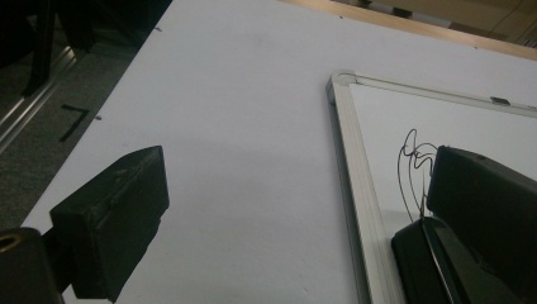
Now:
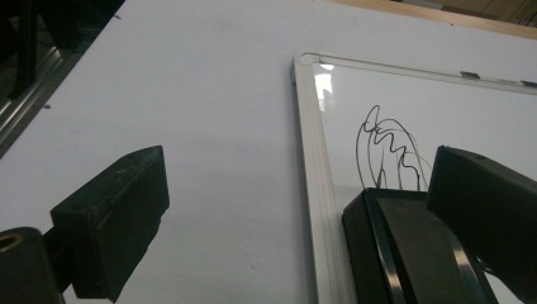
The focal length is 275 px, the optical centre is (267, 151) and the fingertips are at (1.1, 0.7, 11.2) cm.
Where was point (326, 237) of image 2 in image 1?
[378, 262]
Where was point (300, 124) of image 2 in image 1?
[344, 146]
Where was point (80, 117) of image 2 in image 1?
[130, 129]
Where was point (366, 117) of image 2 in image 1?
[405, 140]
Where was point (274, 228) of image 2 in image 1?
[323, 250]
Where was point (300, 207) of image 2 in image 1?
[347, 228]
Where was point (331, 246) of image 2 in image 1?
[383, 271]
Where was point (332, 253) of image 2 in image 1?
[385, 279]
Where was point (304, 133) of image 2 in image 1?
[348, 155]
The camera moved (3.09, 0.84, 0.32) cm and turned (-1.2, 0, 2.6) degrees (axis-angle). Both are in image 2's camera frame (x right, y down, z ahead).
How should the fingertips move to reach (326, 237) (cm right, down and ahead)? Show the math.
Match in image 1: (378, 262)
Lens distortion: small
Without the rotation = (378, 262) rotated by (1.2, 0, -2.6) degrees = (382, 250)
Disparity in x = 382 − 326 = 56 px
Pixels from centre = 382 − 267 = 115 px
Depth = (focal length × move right − pixels from centre × move ahead) / disparity = (275 × 3.09 − 115 × 0.32) / 56 = (849.75 − 36.8) / 56 = 812.95 / 56 = 14.5 cm
Right of the camera = (x − centre x) × depth / focal length = (326 − 267) × 14.5 / 275 = 3.1 cm
Down from the camera = (y − centre y) × depth / focal length = (237 − 151) × 14.5 / 275 = 4.5 cm
Offset = (right, down, depth) − fingertips = (3.1, 4.5, 14.5) − (1.1, 0.7, 11.2) = (2.0, 3.8, 3.3) cm
Between the fingers? no
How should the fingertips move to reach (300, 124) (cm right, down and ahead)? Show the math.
Match in image 1: (344, 146)
Lens distortion: small
Without the rotation = (344, 146) rotated by (1.2, 0, -2.6) degrees = (344, 137)
Disparity in x = 344 − 300 = 44 px
Pixels from centre = 344 − 267 = 77 px
Depth = (focal length × move right − pixels from centre × move ahead) / disparity = (275 × 3.09 − 77 × 0.32) / 44 = (849.75 − 24.64) / 44 = 825.11 / 44 = 18.8 cm
Right of the camera = (x − centre x) × depth / focal length = (300 − 267) × 18.8 / 275 = 2.3 cm
Down from the camera = (y − centre y) × depth / focal length = (124 − 151) × 18.8 / 275 = -1.8 cm
Offset = (right, down, depth) − fingertips = (2.3, -1.8, 18.8) − (1.1, 0.7, 11.2) = (1.2, -2.5, 7.6) cm
Between the fingers? no
